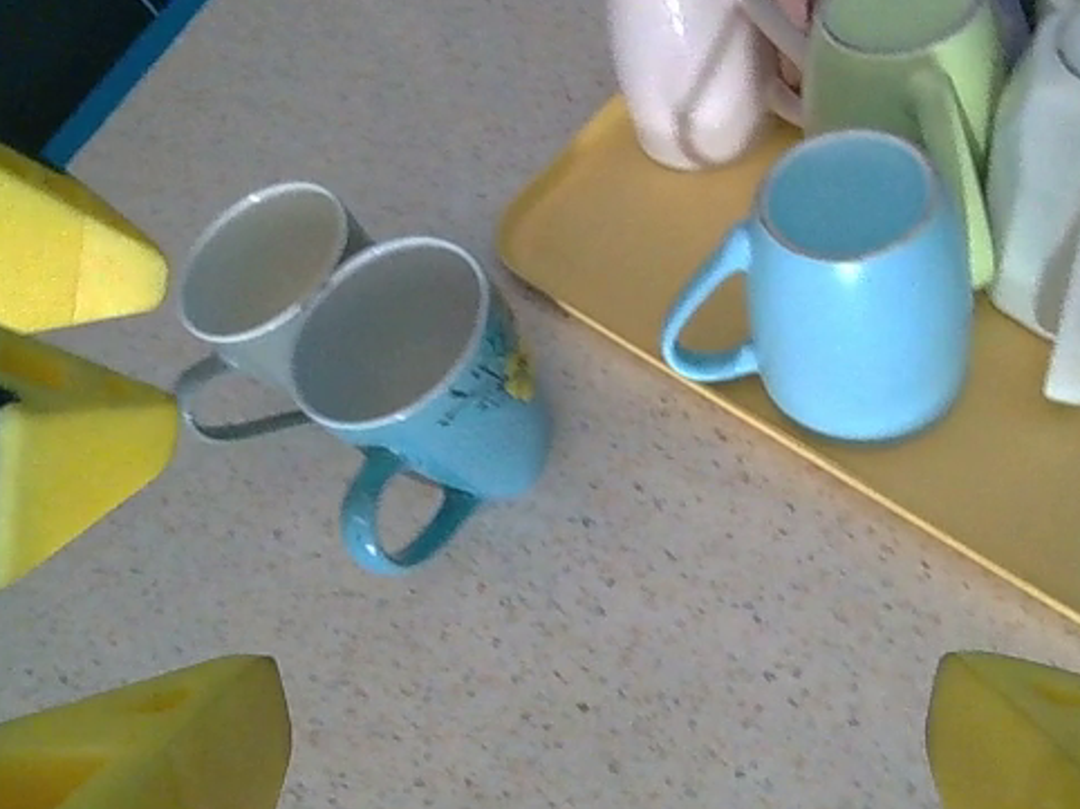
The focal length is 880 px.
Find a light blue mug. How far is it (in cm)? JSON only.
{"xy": [859, 296], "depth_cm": 27.2}
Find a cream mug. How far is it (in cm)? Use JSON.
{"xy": [243, 265], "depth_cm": 39.4}
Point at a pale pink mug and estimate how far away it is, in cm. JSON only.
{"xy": [677, 41], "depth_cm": 38.2}
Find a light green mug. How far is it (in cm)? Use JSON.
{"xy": [904, 50], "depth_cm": 30.3}
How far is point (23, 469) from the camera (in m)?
0.13
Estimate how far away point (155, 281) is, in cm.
21.9
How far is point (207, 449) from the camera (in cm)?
46.0
